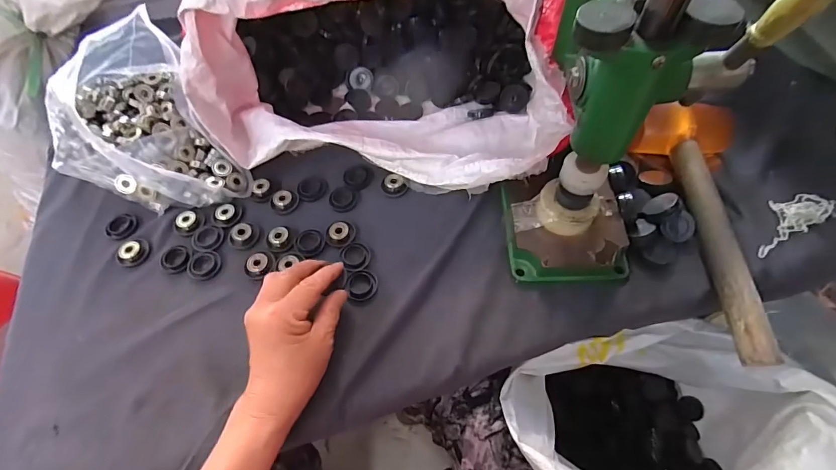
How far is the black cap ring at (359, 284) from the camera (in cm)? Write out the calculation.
Edges: (361, 270), (361, 302)
Actual span ~ 3.3 cm
Span in pixels = 302 - 270 = 32 px
Focal length ~ 400 px
Depth = focal length * actual span / span in pixels = 400 * 3.3 / 32 = 41.2 cm
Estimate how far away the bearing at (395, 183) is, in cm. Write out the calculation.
Edges: (381, 185), (407, 185)
Actual span ~ 3.1 cm
Span in pixels = 407 - 381 = 26 px
Depth = focal length * actual span / span in pixels = 400 * 3.1 / 26 = 47.7 cm
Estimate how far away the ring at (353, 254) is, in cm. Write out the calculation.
Edges: (340, 256), (370, 256)
Actual span ~ 3.3 cm
Span in pixels = 370 - 340 = 30 px
Depth = focal length * actual span / span in pixels = 400 * 3.3 / 30 = 44.0 cm
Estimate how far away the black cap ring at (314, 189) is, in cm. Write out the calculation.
Edges: (297, 188), (328, 188)
Actual span ~ 3.7 cm
Span in pixels = 328 - 297 = 31 px
Depth = focal length * actual span / span in pixels = 400 * 3.7 / 31 = 47.7 cm
